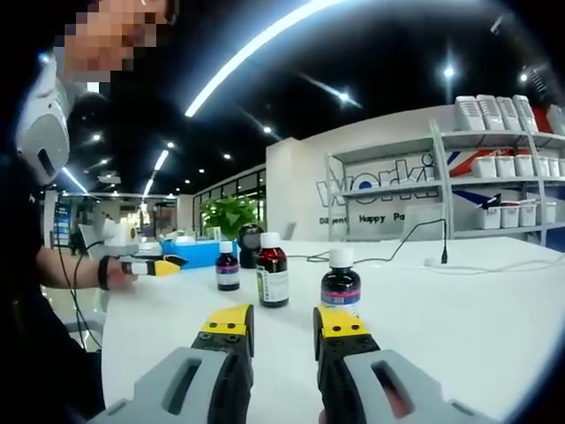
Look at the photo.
hey which is further back, pixel column 229, row 119 or pixel column 257, row 81
Return JSON.
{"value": "pixel column 229, row 119"}
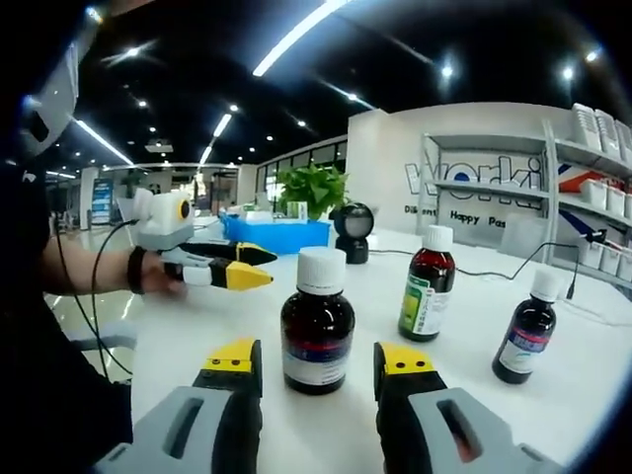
hey which is further back, pixel column 425, row 158 or pixel column 293, row 94
Return JSON.
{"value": "pixel column 293, row 94"}
